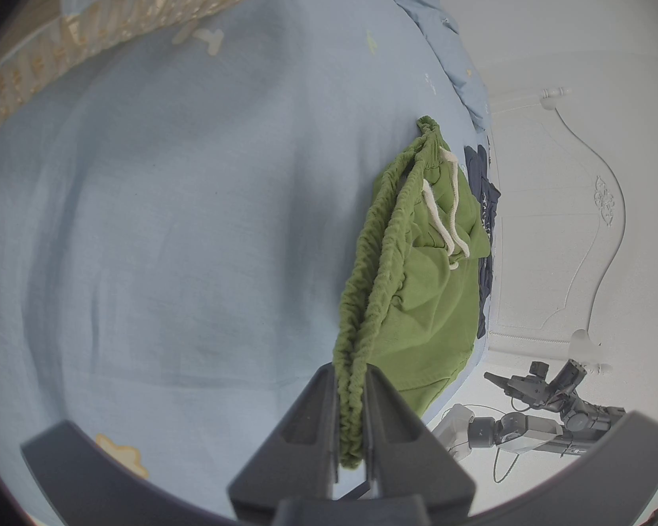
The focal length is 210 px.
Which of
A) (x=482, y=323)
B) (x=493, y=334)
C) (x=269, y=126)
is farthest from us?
(x=493, y=334)

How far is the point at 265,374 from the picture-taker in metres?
0.115

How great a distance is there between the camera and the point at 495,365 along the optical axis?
664 mm

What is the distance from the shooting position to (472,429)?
343mm

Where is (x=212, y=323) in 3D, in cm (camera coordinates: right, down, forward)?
(-6.1, 3.1, 9.7)

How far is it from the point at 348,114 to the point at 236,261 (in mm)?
152

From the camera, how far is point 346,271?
158 millimetres

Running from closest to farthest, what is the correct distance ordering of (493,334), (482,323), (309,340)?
(309,340), (482,323), (493,334)

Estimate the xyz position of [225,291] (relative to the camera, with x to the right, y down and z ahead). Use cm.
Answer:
(-5.4, 1.5, 10.2)

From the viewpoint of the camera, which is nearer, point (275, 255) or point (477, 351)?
point (275, 255)

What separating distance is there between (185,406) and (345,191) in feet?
0.574

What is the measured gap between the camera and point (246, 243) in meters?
0.109

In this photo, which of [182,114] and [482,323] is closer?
[182,114]

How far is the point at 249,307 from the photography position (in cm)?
11.1

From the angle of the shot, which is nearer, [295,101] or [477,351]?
[295,101]

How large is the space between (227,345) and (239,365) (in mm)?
14

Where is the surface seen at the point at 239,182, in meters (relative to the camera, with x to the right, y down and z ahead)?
(-0.049, -0.043, 0.104)

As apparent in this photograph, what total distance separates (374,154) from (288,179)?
100 mm

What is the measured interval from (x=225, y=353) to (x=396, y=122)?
274 mm

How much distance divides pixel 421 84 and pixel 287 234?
37.8 centimetres

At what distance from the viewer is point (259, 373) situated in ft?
0.371

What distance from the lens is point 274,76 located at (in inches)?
4.23

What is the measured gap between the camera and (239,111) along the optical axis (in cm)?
9.8
